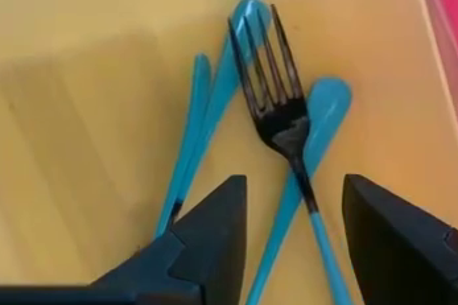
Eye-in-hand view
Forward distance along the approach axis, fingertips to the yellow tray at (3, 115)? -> 3.1 inches.
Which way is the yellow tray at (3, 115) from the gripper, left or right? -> Left.
